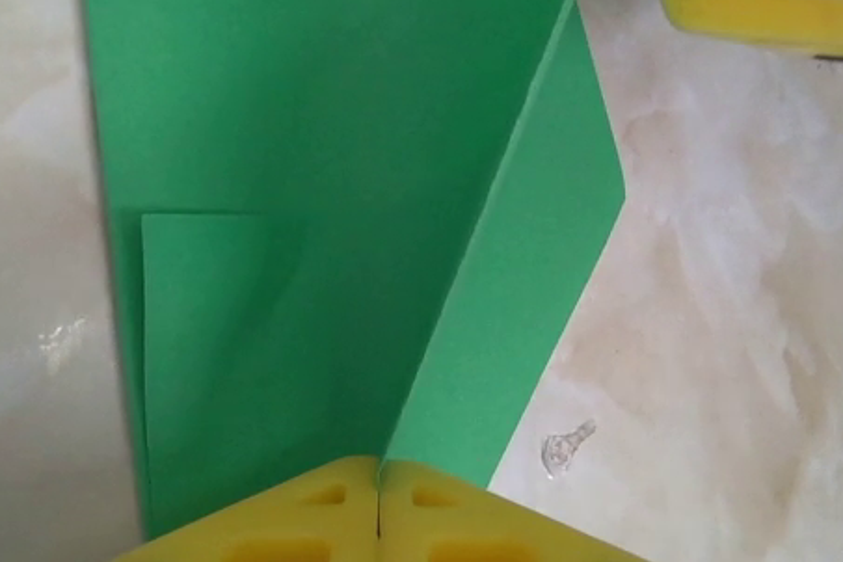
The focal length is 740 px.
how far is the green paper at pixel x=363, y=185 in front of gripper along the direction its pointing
Roughly 0.035 metres

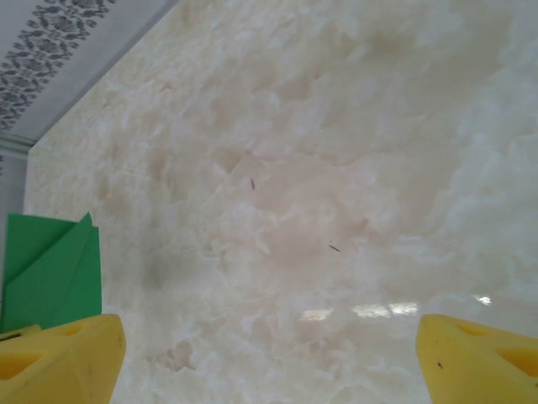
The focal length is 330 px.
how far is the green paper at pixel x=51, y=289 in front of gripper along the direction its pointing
Roughly 0.137 metres

